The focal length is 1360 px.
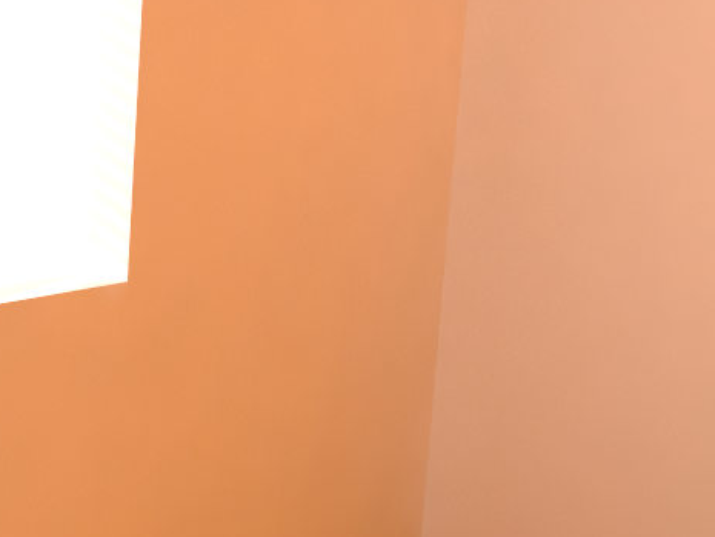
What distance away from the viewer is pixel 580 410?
3248 millimetres

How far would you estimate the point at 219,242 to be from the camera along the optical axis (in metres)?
2.66

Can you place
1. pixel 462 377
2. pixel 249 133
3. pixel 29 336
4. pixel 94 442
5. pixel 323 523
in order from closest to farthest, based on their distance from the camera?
pixel 29 336
pixel 94 442
pixel 249 133
pixel 323 523
pixel 462 377

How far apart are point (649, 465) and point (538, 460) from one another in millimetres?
282

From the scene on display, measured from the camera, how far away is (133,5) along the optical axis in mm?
2376

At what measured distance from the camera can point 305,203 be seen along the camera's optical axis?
9.43 feet

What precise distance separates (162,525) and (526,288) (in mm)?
1103

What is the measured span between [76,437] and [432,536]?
4.46ft

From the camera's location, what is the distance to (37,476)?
2354mm

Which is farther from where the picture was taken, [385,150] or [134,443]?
[385,150]

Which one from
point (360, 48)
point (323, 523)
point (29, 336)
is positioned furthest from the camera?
point (323, 523)

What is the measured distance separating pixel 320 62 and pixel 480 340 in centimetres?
90

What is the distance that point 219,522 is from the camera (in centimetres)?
281

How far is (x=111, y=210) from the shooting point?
2460 millimetres

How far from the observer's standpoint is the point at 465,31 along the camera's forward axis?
330cm

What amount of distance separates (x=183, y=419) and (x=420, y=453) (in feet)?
3.17

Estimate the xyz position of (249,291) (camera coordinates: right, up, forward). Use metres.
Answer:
(-0.22, -0.05, 2.76)

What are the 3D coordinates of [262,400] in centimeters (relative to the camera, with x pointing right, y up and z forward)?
(-20, -28, 286)

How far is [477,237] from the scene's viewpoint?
132 inches

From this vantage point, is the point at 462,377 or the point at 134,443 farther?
the point at 462,377

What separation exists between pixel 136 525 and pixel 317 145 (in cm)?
86

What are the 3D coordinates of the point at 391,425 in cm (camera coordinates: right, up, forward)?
(8, -38, 332)
